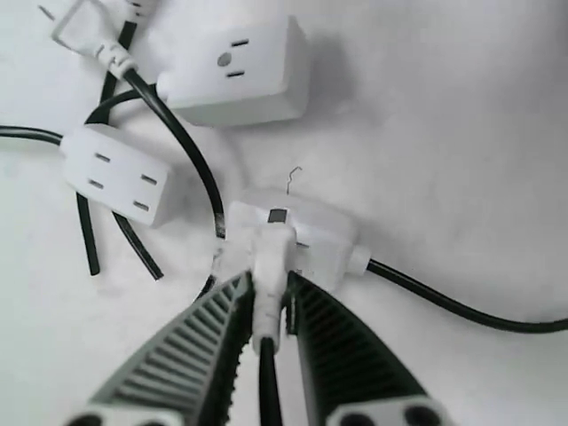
Query: Is the white outlet cube at (235, 72) farther from the camera than the surface at (121, 290), or is it the other way around?
Result: the surface at (121, 290)
Query: Would you say the white two-prong plug at (271, 257) lies more than 80 millimetres from where the camera is? True or false?
Result: true
Query: For this image, determine the depth of the flat outlet block at (116, 173). Roughly is fine. Write numbers in words.
Result: one hundred sixty-nine millimetres
Query: What's nearer the camera in this picture, the surface at (108, 43) or the surface at (189, 400)?
Result: the surface at (189, 400)
Query: What's the range from the camera to the surface at (426, 220)? Roughly is fine. Write numbers in words.
Result: one hundred fifty-five millimetres
Query: Judging by depth only, is the surface at (291, 132) nearer to the viewer than the surface at (25, 233)? True or false?
Result: true
Query: How far back from the lens is the surface at (180, 44)? Roughly is fine. Write numbers in words.
Result: one hundred sixty-nine millimetres
